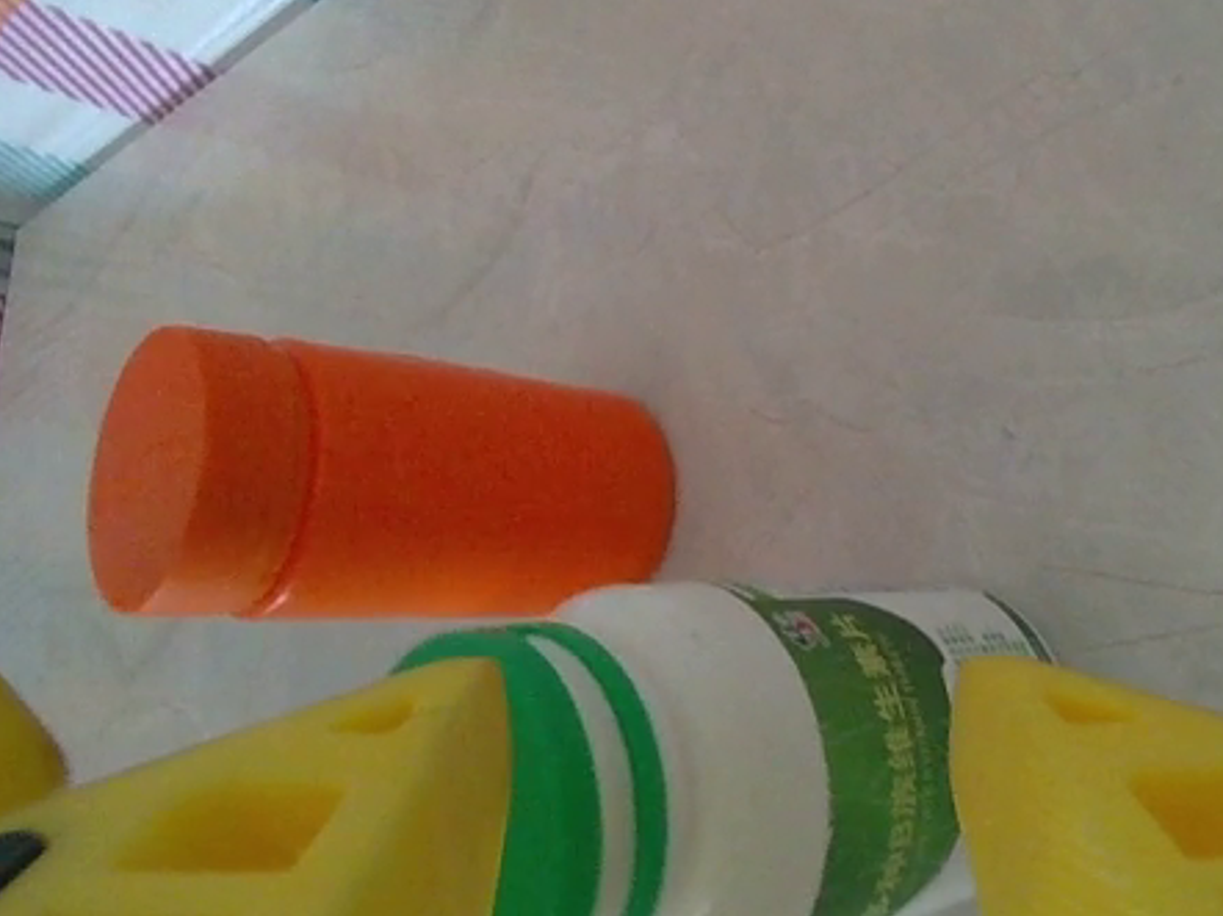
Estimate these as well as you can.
The physical width of the orange bottle comes out to 2 inches.
Looking through the camera, the orange bottle is about 7 inches away.
The overall length of the orange bottle works out to 5 inches.
